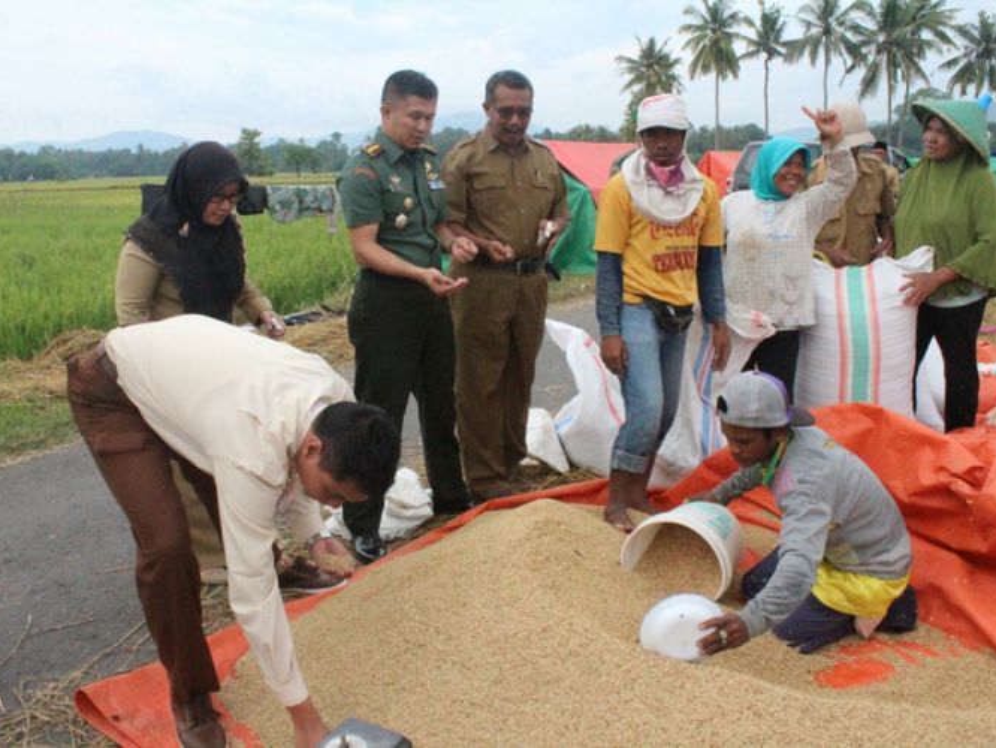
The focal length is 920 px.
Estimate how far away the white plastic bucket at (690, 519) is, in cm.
259.2
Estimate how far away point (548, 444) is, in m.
3.836
